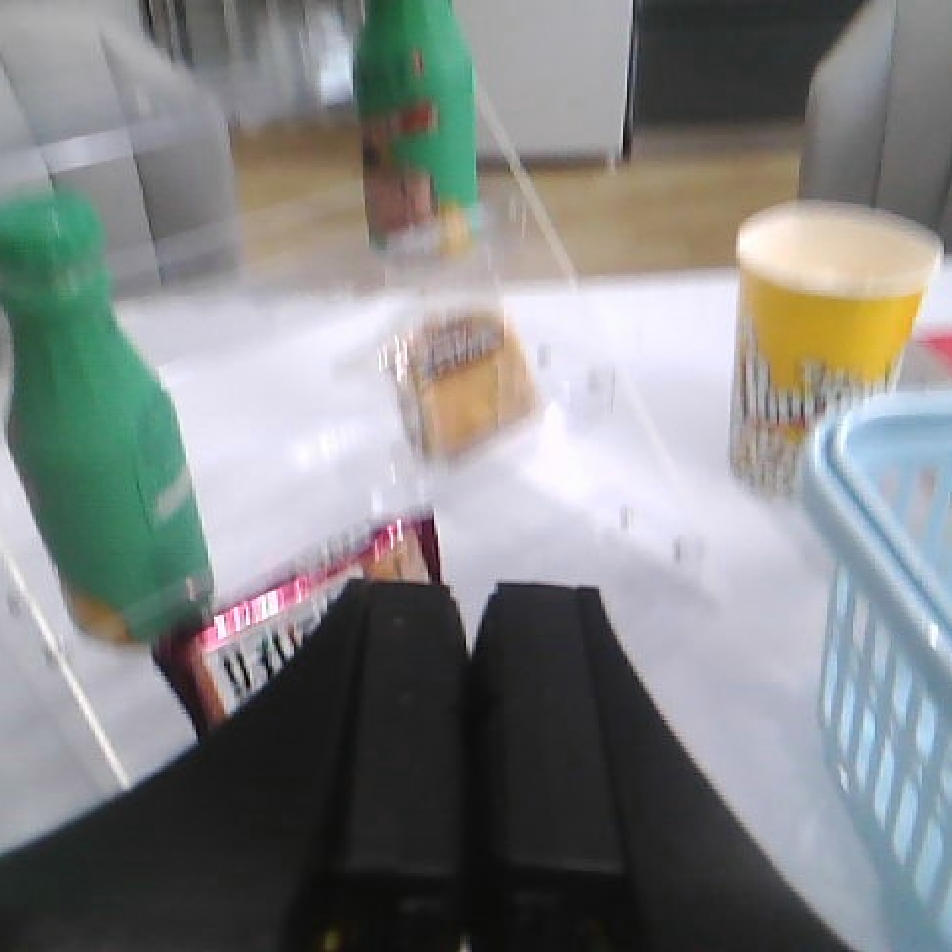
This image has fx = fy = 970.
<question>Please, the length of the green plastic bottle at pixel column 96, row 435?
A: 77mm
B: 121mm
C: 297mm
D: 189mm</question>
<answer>D</answer>
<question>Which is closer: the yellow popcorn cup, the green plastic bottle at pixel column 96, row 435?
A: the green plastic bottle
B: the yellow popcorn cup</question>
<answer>A</answer>
